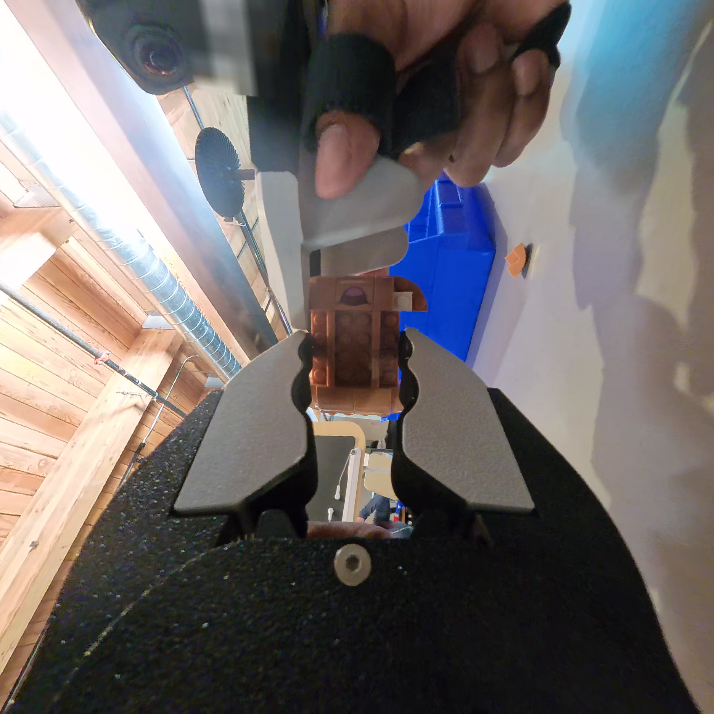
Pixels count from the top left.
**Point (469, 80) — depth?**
11.9 cm

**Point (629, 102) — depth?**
11.4 cm

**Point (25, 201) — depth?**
200.7 cm

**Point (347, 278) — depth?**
12.7 cm

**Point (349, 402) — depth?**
13.0 cm

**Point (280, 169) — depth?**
10.3 cm

